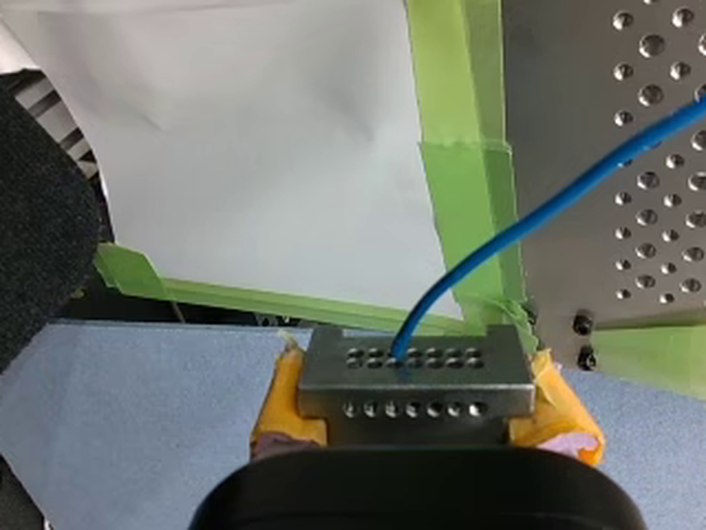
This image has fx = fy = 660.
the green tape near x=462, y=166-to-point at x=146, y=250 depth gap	18 cm.
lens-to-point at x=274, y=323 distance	49 cm.
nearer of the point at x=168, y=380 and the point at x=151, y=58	The point at x=151, y=58.
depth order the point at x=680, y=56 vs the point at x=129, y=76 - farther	The point at x=129, y=76.
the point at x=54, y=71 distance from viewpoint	43 cm.
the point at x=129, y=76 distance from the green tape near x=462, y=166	20 cm.
